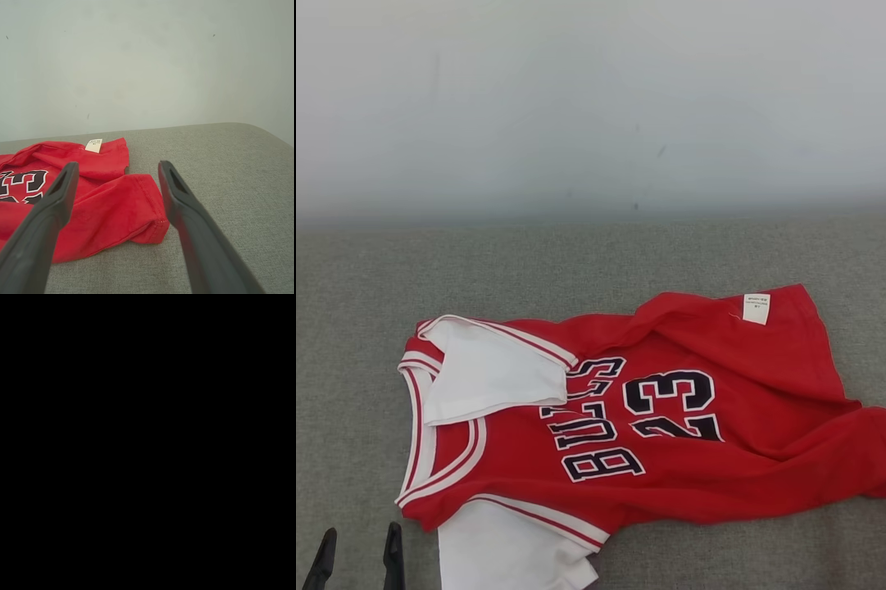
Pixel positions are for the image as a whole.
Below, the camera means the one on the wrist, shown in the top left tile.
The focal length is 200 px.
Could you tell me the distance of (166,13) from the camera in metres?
0.508

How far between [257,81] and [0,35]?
0.723 m

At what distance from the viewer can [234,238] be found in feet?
0.715

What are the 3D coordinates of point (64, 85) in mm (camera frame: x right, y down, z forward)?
(-236, -177, 551)

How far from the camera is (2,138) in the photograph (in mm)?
595

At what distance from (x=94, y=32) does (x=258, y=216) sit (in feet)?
1.738

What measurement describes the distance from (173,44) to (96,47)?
207 millimetres

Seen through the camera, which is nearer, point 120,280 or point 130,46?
point 120,280

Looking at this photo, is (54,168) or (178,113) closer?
(54,168)

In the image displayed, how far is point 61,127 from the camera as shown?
0.605m

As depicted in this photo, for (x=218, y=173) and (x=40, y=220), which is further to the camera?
(x=218, y=173)

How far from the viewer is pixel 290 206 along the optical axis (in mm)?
257

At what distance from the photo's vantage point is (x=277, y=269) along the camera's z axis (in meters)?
0.190

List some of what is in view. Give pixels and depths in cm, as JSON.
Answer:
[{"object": "jersey", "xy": [109, 204], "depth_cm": 20.3}]

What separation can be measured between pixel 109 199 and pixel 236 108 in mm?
567

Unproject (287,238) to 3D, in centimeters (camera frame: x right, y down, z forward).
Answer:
(14.5, 9.5, 21.7)

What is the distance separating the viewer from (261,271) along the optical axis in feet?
0.620

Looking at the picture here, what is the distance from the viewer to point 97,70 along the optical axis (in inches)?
21.50
